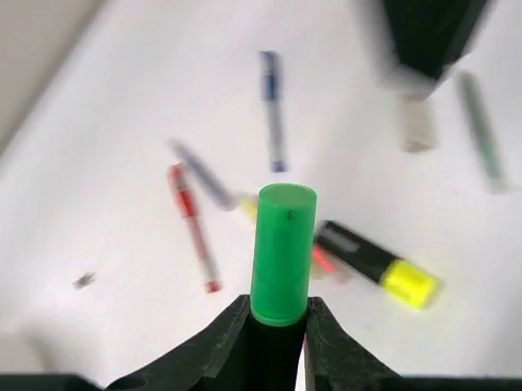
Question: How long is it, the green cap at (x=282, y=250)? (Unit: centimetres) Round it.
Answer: about 4 cm

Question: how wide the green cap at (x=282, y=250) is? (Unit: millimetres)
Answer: about 15 mm

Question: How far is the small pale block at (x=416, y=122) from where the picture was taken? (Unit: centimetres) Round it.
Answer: about 36 cm

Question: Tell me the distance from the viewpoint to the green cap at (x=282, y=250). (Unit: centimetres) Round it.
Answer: about 11 cm

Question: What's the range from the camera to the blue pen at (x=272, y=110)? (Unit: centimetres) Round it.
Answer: about 42 cm

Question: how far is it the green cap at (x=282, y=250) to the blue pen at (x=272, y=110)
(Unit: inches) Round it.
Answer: about 13 in

